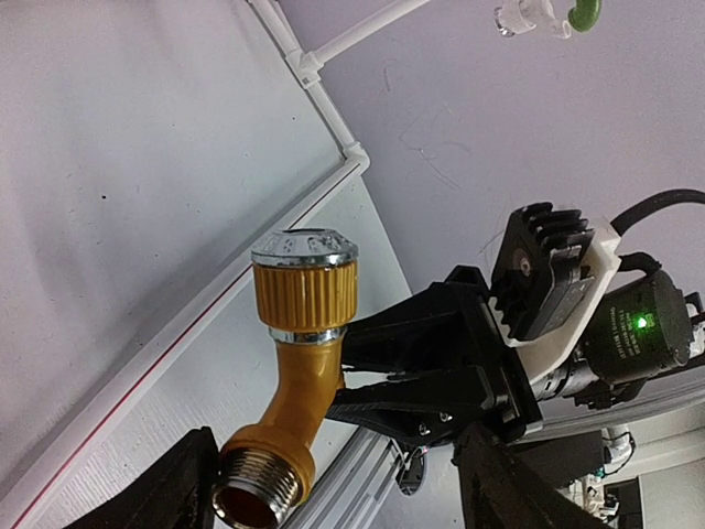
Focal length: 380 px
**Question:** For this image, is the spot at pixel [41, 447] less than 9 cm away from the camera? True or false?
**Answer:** False.

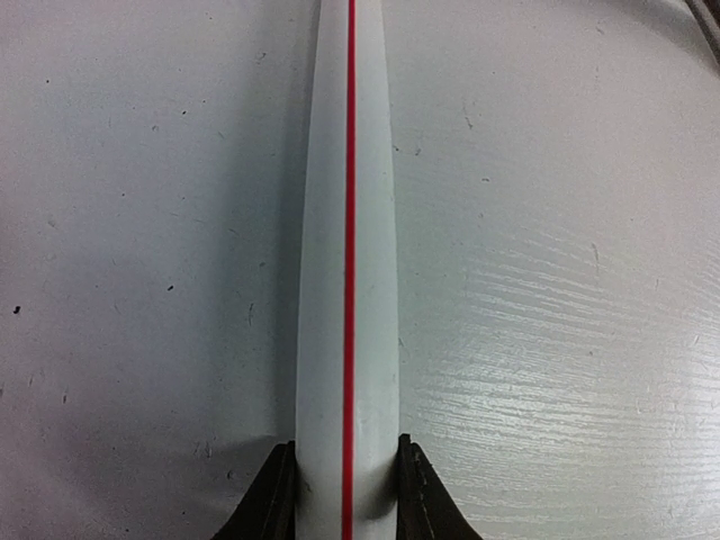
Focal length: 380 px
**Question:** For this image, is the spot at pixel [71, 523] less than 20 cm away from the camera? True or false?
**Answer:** True.

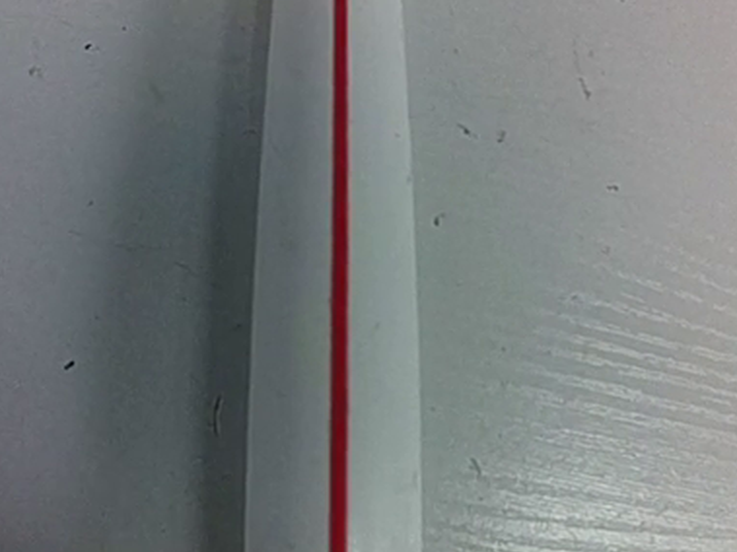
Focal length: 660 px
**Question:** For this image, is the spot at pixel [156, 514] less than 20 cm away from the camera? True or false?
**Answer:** True.

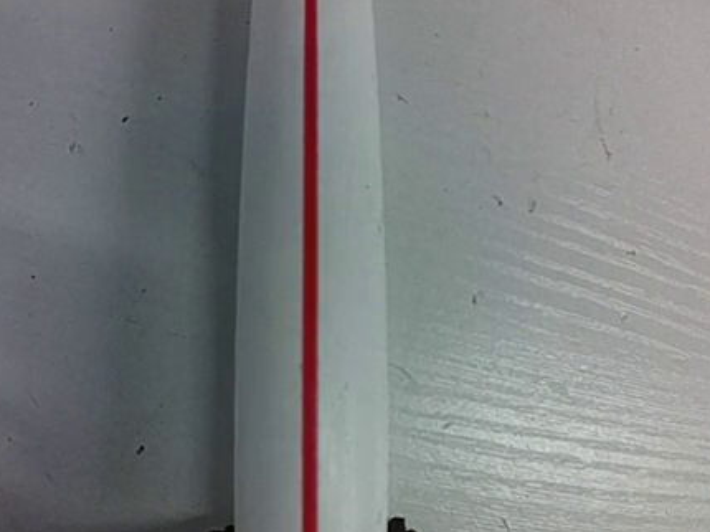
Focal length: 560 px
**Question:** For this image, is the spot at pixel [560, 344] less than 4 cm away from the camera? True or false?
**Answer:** False.

